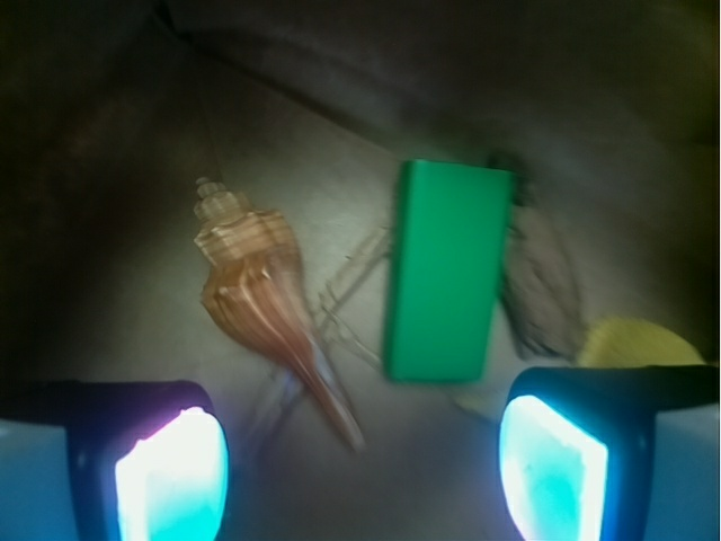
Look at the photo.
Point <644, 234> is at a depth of 11.3 cm.
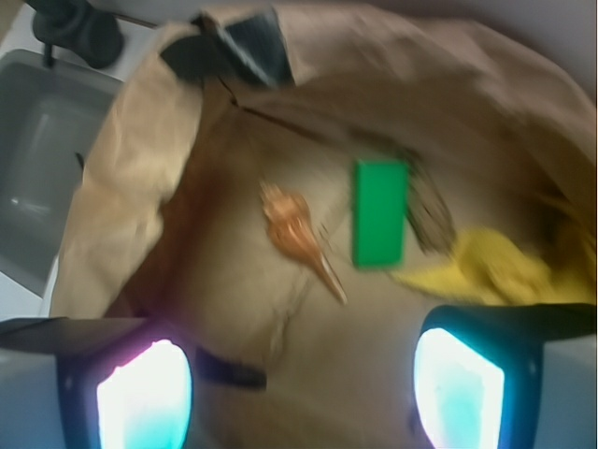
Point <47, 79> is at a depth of 26.3 cm.
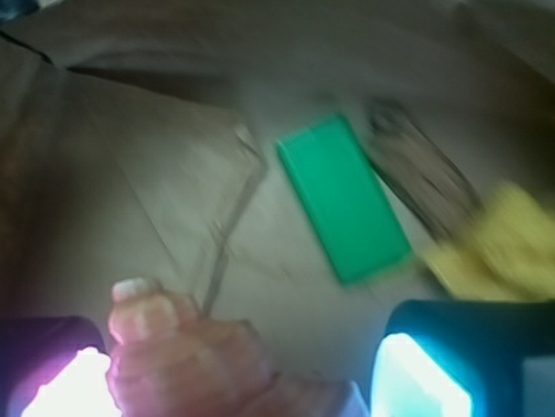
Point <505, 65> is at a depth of 15.2 cm.
